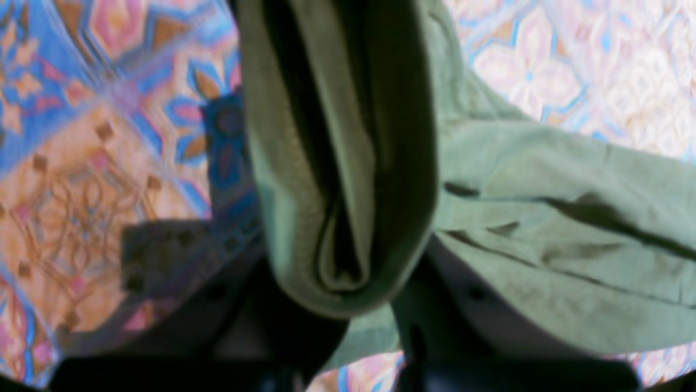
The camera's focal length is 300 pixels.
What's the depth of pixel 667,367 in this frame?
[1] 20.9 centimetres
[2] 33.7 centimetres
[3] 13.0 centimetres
[1] 20.9 centimetres
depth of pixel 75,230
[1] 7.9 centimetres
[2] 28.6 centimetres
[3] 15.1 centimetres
[3] 15.1 centimetres
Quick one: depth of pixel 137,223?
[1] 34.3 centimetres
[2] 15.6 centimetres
[2] 15.6 centimetres
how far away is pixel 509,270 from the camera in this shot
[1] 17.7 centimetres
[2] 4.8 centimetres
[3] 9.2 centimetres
[1] 17.7 centimetres
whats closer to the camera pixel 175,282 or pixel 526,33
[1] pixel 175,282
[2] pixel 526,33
[1] pixel 175,282
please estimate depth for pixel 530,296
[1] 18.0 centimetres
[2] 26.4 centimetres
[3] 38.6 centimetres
[1] 18.0 centimetres
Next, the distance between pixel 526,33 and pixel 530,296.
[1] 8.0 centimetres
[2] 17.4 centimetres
[2] 17.4 centimetres
